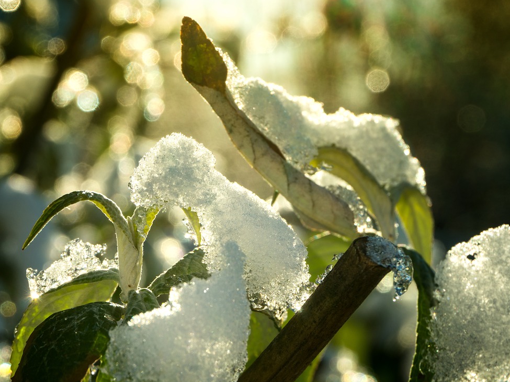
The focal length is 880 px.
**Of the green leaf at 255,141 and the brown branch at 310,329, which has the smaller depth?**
the brown branch

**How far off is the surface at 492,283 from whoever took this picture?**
18.1 centimetres

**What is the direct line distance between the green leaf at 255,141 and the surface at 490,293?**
5.7 centimetres

